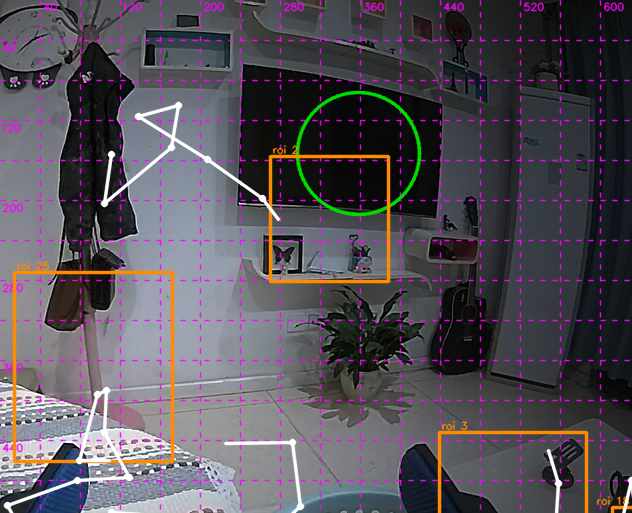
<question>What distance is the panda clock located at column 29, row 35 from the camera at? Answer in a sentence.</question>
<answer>The photo places the panda clock located at column 29, row 35 at a depth of 1.37 meters.</answer>
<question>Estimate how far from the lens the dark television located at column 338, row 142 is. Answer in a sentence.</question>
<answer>The z-distance from the camera to the dark television located at column 338, row 142 is 2.00 meters.</answer>
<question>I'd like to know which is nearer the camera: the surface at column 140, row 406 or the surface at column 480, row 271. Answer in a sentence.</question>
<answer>Of the surface at column 140, row 406 and the surface at column 480, row 271, the one in front from the camera's view is the surface at column 140, row 406.</answer>
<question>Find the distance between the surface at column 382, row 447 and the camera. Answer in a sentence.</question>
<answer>From the viewpoint of this photo, the surface at column 382, row 447 is 1.67 meters away.</answer>
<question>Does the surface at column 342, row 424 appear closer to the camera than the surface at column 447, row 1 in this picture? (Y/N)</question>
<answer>Y</answer>
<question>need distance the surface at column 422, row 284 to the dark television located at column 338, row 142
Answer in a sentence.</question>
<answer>From the surface at column 422, row 284 to the dark television located at column 338, row 142 it is 0.88 meters.</answer>
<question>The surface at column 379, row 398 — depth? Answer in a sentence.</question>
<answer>The estimated depth of the surface at column 379, row 398 from the camera is 2.09 meters.</answer>
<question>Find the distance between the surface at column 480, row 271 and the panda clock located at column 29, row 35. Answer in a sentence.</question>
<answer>The straight-line distance between the surface at column 480, row 271 and the panda clock located at column 29, row 35 is 2.66 meters.</answer>
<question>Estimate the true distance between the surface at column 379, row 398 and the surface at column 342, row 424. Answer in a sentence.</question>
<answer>The Euclidean distance from the surface at column 379, row 398 to the surface at column 342, row 424 measures 0.34 meters.</answer>
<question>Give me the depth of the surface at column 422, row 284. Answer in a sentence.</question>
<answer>In camera coordinates, the surface at column 422, row 284 has a depth of 2.34 meters.</answer>
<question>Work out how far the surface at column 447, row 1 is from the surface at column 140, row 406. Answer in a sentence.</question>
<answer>The surface at column 447, row 1 and the surface at column 140, row 406 sit about 2.77 meters from each other.</answer>
